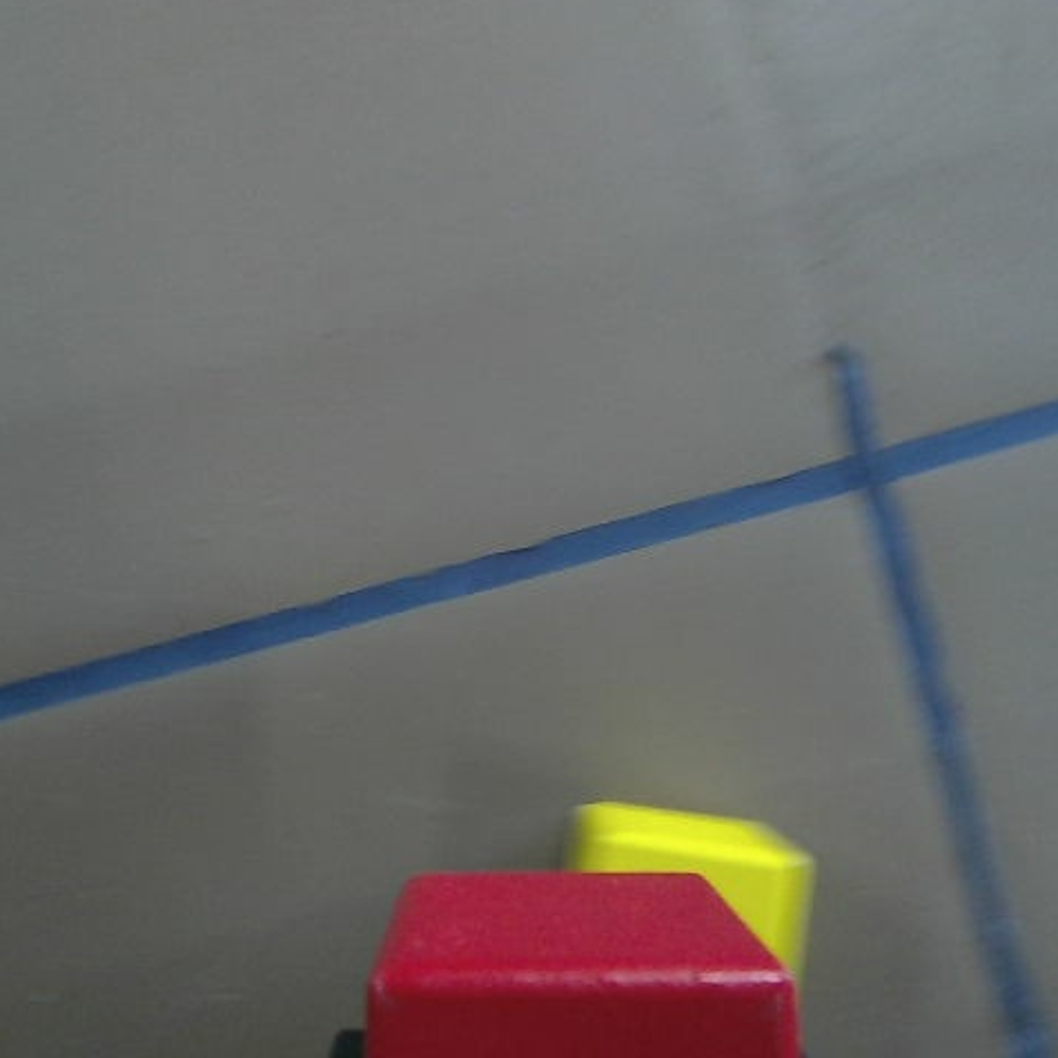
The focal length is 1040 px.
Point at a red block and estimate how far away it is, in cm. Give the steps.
Location: (500, 963)
Opposite edges: (377, 965), (780, 965)
Span in pixels = 780 - 377 = 403 px
Physical span ≈ 5.1 cm
Distance from the camera = focal length × physical span / span in pixels = 1040 × 5.1 / 403 = 13.2 cm
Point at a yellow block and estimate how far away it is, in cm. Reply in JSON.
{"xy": [762, 874], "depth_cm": 23.9}
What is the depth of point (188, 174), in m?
0.314
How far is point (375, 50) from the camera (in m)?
0.317
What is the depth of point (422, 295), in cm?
30.9
